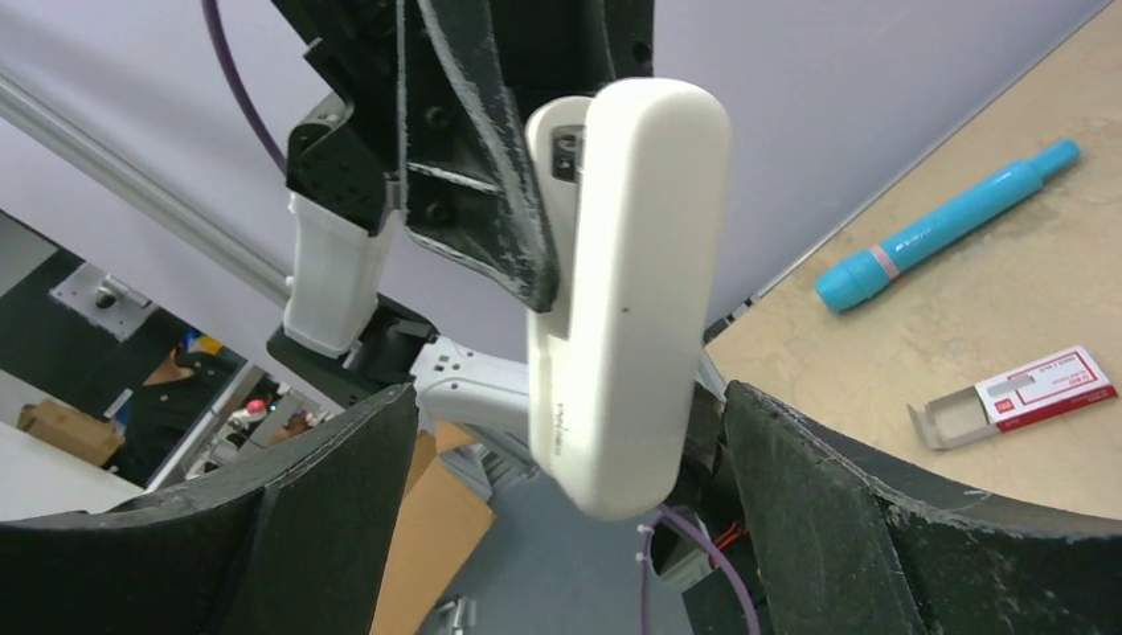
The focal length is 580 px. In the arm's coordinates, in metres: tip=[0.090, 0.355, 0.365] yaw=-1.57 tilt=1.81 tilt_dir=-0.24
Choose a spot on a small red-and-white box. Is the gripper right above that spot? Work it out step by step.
Small red-and-white box: at (1057, 384)
Going straight down, the gripper lands at: (564, 427)
Offset right in the picture ≈ 0.153 m
Offset up in the picture ≈ 0.199 m
Picture right, in the arm's axes = (cos(yaw), sin(yaw)) = (cos(-1.57), sin(-1.57)) = (0.001, -1.000)
Picture up, in the arm's axes = (-sin(yaw), cos(yaw)) = (1.000, 0.001)
Move = offset right · picture right + offset up · picture up = 0.153 · (0.001, -1.000) + 0.199 · (1.000, 0.001) = (0.199, -0.153) m
Target = tip + move = (0.090, 0.355) + (0.199, -0.153) = (0.289, 0.202) m
Length of the move = √(0.199² + (-0.153)²) = 0.251 m
Lined up (within 0.02 m)? 0.251 ≥ 0.02, so no
